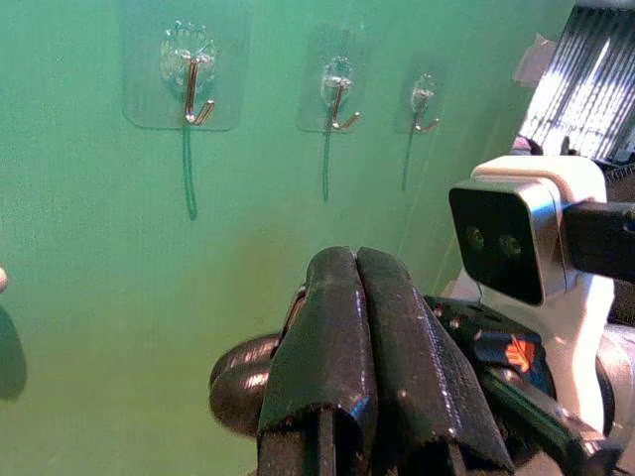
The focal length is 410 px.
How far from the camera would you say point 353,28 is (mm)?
Roughly 236mm.
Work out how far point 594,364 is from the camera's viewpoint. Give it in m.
Roughly 0.140m.
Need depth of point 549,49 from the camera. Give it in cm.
Roughly 44.0cm.
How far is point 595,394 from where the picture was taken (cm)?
Roughly 13.5cm.
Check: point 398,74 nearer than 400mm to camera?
Yep.
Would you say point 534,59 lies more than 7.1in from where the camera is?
Yep.
